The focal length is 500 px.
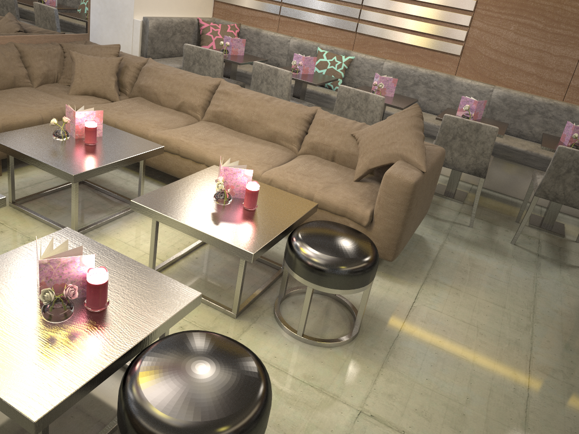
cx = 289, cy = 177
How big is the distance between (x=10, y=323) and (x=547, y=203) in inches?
165

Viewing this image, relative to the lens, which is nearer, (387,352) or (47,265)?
(47,265)

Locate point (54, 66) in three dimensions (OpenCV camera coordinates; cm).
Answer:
(-177, -84, 377)

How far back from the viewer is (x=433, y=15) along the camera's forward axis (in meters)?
4.75

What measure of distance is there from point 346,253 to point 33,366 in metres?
1.22

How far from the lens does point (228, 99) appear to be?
138 inches

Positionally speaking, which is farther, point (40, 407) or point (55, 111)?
point (55, 111)

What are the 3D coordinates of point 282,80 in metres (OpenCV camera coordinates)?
(-0.06, -0.78, 4.01)

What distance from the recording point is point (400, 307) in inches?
101

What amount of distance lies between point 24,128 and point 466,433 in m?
2.68

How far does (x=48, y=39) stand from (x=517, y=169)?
4085 millimetres

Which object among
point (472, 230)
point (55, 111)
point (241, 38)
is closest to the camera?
point (55, 111)

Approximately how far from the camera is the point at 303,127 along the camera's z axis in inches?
132

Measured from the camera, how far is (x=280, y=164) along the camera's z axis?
10.3 ft

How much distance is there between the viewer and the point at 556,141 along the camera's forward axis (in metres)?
3.78

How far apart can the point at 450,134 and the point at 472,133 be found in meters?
0.15

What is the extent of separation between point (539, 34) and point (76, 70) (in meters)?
3.86

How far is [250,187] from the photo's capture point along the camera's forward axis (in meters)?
2.34

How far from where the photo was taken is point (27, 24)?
3840 millimetres

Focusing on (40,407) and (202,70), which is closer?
(40,407)

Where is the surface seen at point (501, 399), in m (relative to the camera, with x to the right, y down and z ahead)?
(0.88, 0.93, 2.09)

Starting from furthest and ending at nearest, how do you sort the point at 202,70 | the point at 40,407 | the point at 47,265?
the point at 202,70, the point at 47,265, the point at 40,407

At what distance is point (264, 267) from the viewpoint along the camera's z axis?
2699mm
